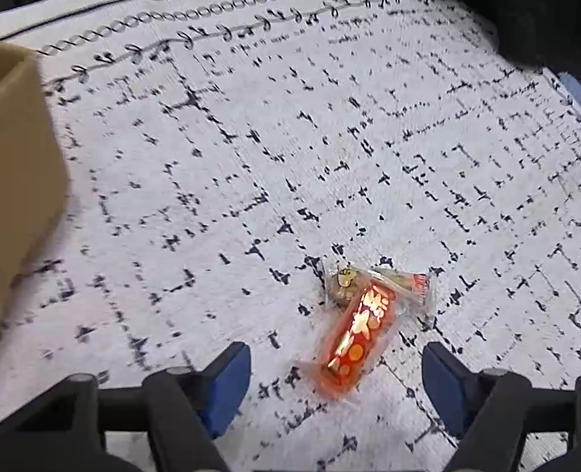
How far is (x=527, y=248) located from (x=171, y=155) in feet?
0.784

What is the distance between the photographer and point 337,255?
241 millimetres

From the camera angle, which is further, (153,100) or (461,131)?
(461,131)

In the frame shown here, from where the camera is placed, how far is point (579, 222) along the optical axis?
30.9cm

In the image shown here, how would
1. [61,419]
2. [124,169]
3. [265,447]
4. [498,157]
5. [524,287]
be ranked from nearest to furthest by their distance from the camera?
1. [61,419]
2. [265,447]
3. [124,169]
4. [524,287]
5. [498,157]

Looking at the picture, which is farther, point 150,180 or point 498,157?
point 498,157

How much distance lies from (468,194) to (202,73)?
0.651 ft

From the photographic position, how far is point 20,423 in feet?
0.232

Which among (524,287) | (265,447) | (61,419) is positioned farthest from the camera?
(524,287)

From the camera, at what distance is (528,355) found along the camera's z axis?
0.231 m

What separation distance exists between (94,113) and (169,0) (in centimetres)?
13.5

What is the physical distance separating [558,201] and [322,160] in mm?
198

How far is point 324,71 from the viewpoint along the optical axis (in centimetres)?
31.4

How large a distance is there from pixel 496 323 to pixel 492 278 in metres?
0.030

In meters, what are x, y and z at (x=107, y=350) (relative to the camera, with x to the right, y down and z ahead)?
(-0.084, 0.051, 0.187)

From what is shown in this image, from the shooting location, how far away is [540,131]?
35.6 centimetres

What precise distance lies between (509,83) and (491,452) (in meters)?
0.407

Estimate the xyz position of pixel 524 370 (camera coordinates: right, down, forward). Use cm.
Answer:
(13.3, 7.8, 22.4)

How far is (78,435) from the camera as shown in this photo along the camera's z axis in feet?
0.225

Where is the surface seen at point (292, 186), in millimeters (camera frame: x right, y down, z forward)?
(1, -29, 256)

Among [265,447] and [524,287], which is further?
[524,287]

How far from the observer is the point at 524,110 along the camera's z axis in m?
0.366

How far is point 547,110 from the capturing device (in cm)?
37.2
